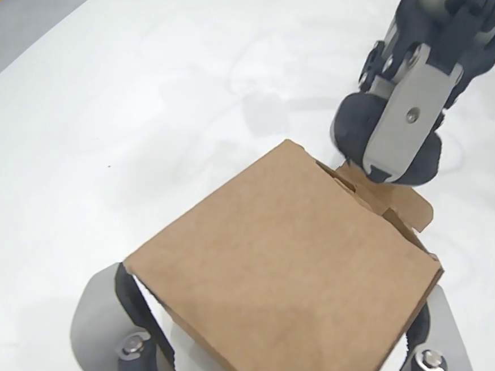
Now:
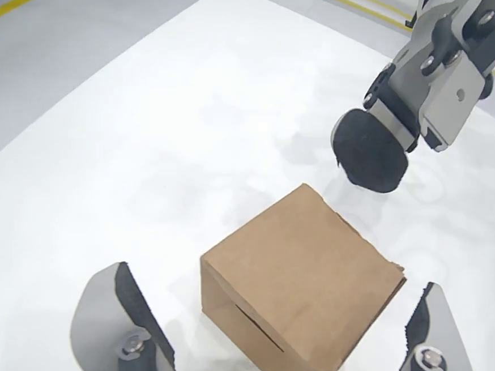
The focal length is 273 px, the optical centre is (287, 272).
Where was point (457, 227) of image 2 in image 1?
[485, 189]
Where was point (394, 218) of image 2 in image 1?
hidden
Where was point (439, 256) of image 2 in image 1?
[465, 225]
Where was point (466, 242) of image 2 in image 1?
out of view
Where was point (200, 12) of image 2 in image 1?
out of view
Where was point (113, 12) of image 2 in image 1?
out of view
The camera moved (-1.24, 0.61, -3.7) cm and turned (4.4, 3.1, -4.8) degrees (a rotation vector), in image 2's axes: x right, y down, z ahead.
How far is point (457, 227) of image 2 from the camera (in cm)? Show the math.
In image 1: (485, 189)
Lens distortion: too large to triangulate
Estimated depth ≈ 31.5 cm
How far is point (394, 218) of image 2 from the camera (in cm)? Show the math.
In image 1: hidden, so can't triangulate
Estimated depth ≈ 29.1 cm
